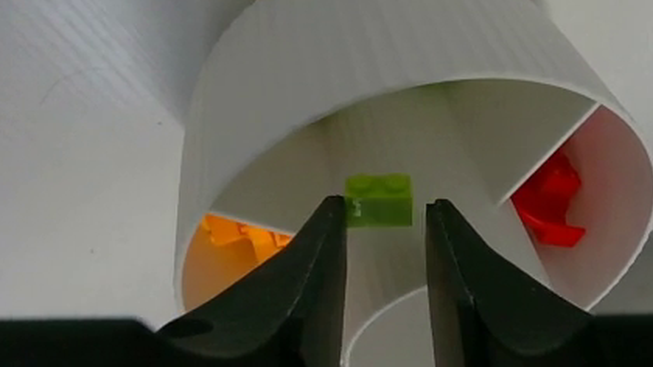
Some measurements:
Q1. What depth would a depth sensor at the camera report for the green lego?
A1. 5.9 inches.

